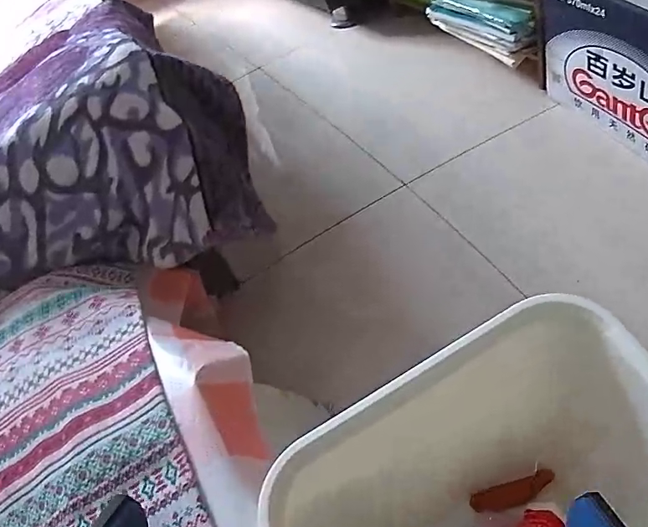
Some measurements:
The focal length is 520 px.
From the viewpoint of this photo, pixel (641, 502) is 279 mm away.
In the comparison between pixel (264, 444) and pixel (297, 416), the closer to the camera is pixel (264, 444).
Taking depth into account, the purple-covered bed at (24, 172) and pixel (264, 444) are 373 mm apart.
